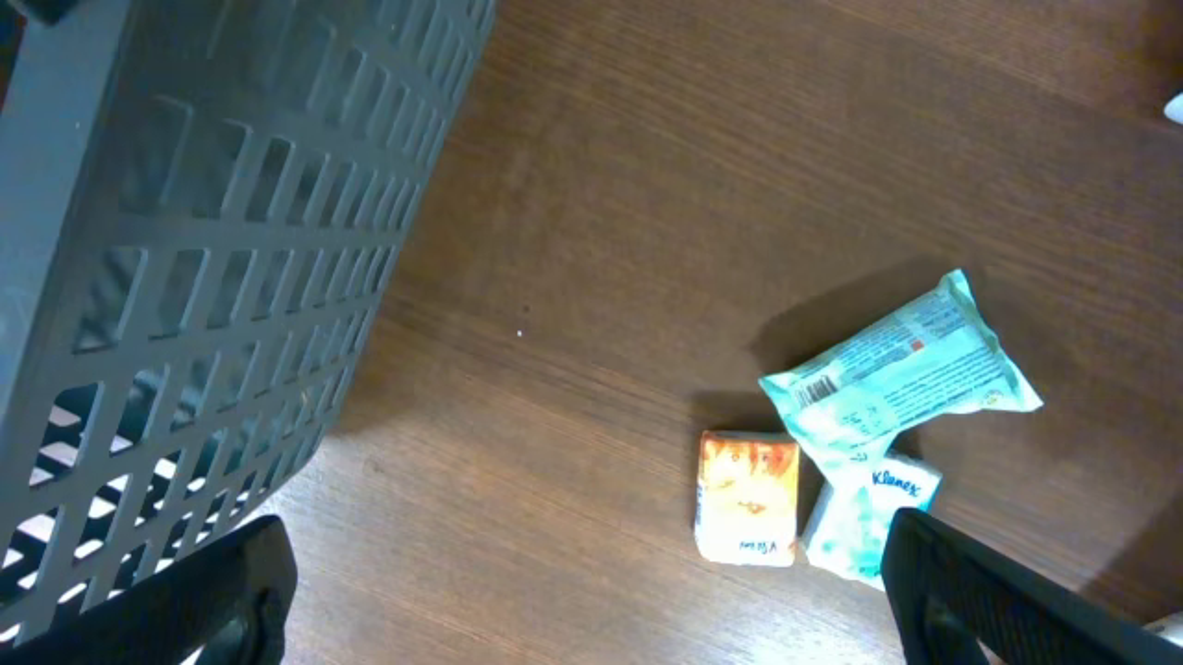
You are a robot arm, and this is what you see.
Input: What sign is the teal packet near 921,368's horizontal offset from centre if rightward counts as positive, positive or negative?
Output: positive
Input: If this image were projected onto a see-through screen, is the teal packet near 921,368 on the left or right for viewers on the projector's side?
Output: right
